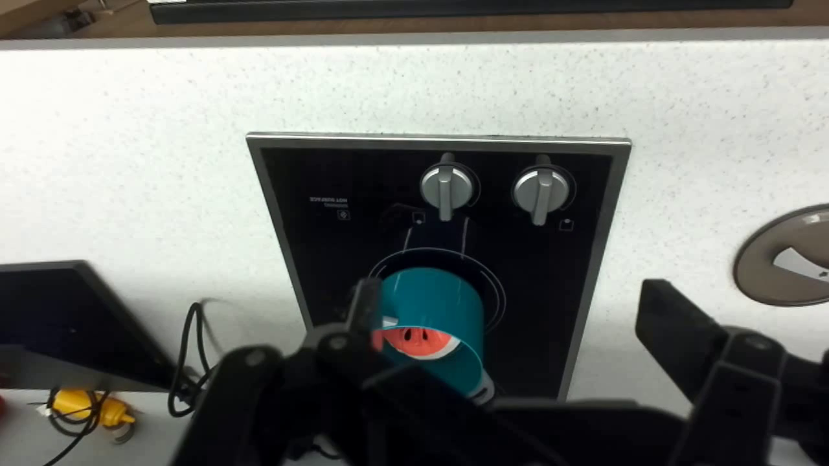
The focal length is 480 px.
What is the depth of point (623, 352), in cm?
50.0
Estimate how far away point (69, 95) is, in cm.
39.4
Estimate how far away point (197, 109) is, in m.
0.39
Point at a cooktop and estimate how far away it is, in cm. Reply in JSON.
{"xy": [482, 208], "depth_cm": 40.0}
